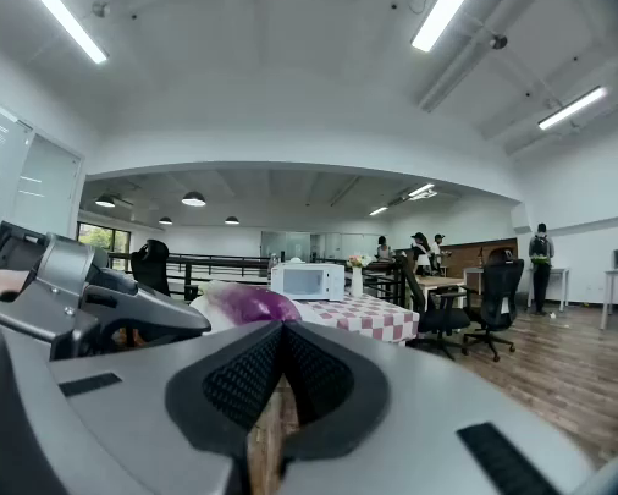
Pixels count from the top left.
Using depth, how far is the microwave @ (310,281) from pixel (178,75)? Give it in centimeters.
342 centimetres.
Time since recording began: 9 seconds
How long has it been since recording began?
It has been 9 seconds since recording began.
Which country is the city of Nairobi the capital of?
Nairobi is the capital of Kenya.
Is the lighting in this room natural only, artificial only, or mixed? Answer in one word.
Mixed
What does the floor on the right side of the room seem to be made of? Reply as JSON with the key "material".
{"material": "wood"}
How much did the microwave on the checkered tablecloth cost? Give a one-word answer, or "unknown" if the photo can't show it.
Unknown
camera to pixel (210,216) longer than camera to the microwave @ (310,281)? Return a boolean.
True
